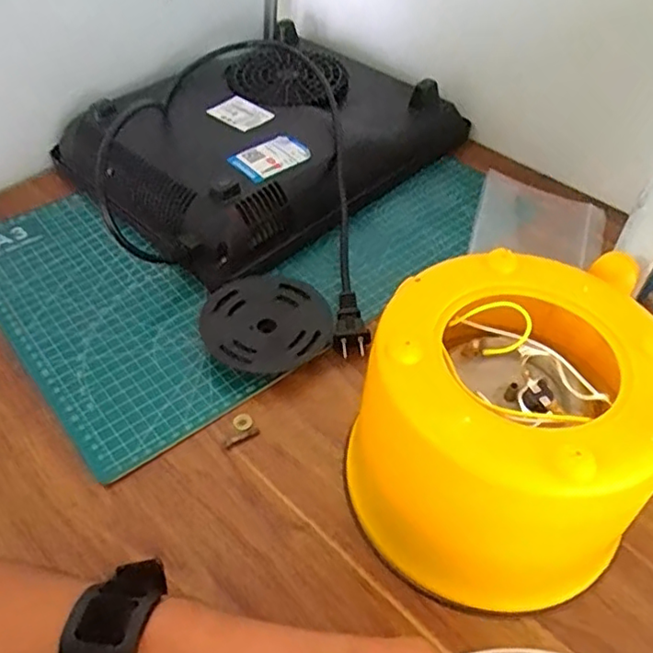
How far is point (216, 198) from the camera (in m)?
0.572
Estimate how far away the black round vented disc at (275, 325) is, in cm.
46.7
